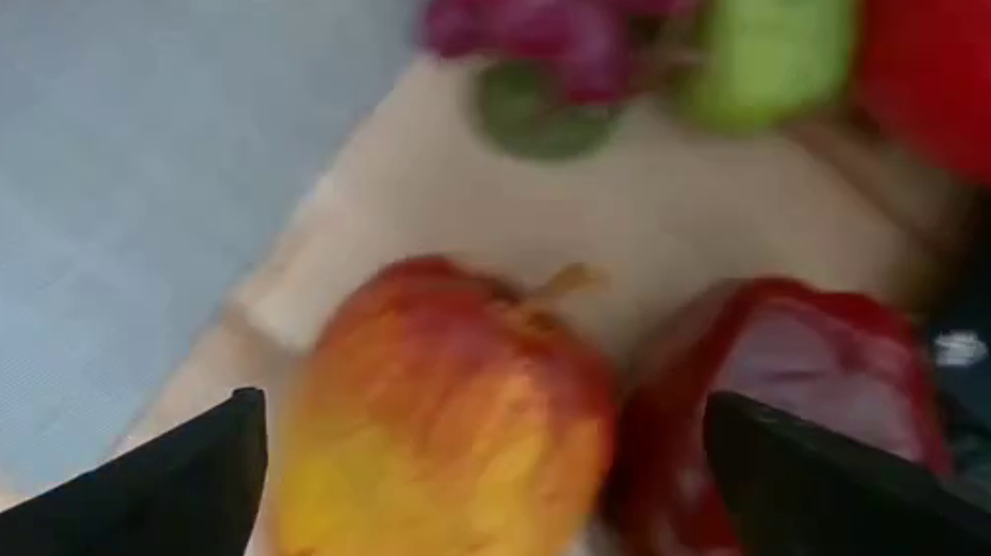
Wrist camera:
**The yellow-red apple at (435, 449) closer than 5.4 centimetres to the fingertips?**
yep

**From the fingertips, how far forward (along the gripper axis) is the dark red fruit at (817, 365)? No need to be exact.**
0.03 metres

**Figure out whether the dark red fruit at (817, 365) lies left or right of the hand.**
right

